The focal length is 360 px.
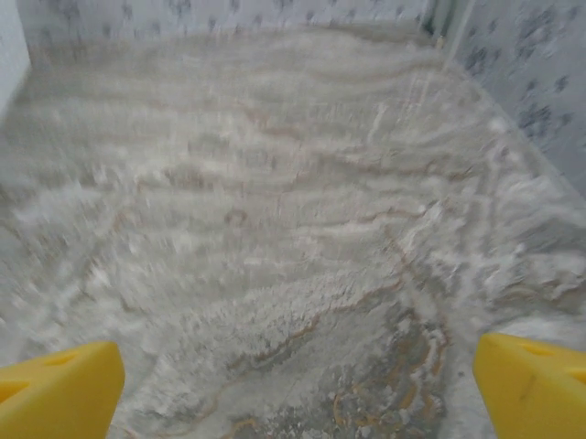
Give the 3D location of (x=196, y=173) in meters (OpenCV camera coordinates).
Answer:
(-0.070, -0.033, 0.256)

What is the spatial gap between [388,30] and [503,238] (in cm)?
28.5

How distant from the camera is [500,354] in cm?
8.4

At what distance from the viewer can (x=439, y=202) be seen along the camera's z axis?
0.802ft

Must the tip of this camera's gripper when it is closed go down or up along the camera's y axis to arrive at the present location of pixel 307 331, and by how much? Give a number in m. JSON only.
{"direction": "down", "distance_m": 0.023}

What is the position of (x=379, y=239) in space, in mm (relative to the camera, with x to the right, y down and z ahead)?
(53, 12, 224)

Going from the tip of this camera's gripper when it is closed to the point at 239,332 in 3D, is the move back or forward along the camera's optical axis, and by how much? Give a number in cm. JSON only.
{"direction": "forward", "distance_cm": 9.3}

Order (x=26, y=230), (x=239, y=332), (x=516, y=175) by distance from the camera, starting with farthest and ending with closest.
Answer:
1. (x=516, y=175)
2. (x=26, y=230)
3. (x=239, y=332)

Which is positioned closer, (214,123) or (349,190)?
(349,190)

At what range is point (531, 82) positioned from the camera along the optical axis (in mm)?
351

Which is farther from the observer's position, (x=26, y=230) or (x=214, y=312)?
(x=26, y=230)

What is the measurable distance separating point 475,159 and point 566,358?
22.6 centimetres

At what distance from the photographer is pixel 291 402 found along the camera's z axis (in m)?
0.17

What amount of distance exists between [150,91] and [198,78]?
4.5 centimetres

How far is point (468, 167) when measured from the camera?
0.27m

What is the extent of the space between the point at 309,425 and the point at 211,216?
5.28 inches

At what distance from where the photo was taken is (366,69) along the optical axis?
34.7 centimetres

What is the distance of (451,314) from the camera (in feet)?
0.64

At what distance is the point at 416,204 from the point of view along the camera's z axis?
0.796ft

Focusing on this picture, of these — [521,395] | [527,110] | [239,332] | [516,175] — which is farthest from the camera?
[527,110]

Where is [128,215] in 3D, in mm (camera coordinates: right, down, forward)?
(-108, -3, 231)

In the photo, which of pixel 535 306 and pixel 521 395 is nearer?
pixel 521 395

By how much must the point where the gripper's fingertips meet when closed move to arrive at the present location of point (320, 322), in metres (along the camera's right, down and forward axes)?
(0.013, 0.019, 0.097)

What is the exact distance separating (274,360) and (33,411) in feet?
0.41

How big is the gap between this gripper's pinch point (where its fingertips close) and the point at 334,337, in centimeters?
9.8

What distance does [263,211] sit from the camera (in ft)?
0.77

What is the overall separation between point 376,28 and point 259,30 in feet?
0.43
